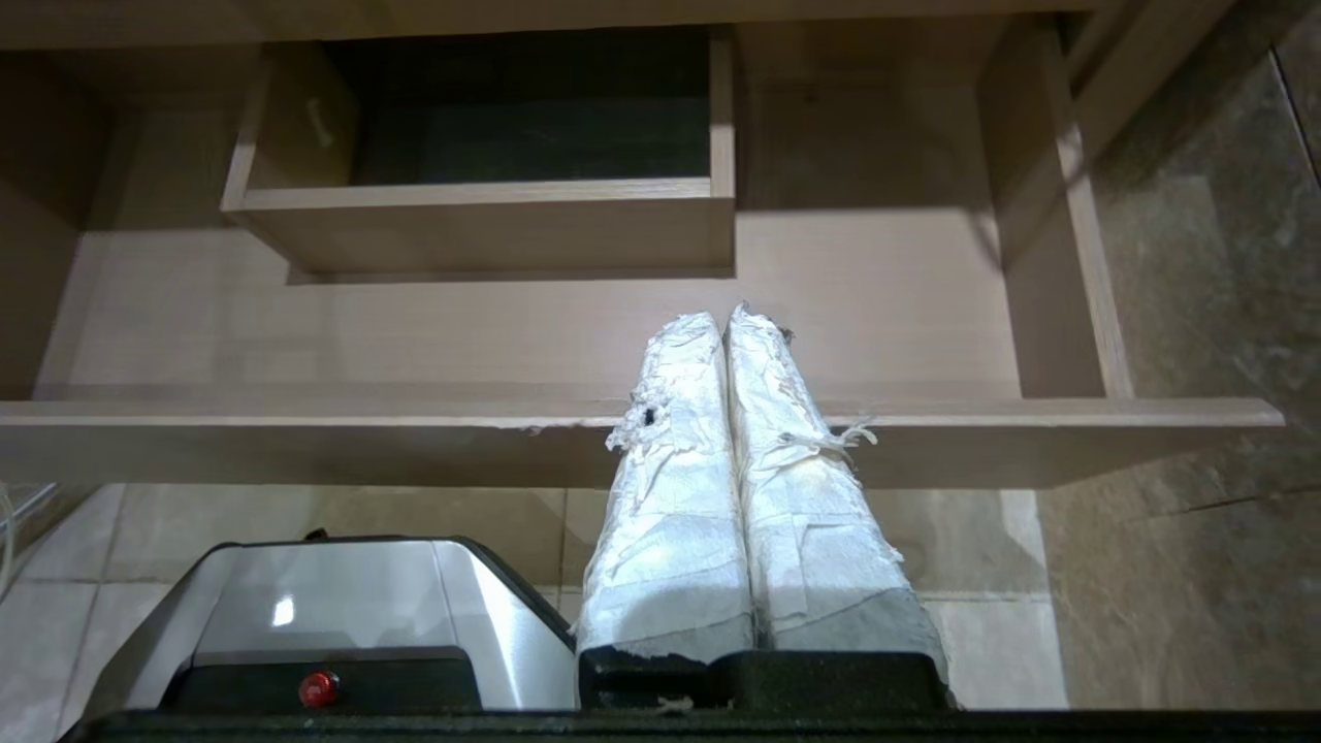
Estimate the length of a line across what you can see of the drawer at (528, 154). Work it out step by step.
True span: about 41.8 cm
Edge pixels: (232, 159), (733, 151)
Apparent span = sqrt((733 - 232)^2 + (159 - 151)^2) = 501 px
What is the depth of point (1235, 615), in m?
0.49
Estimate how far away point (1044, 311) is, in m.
0.53
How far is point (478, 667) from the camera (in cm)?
55.1
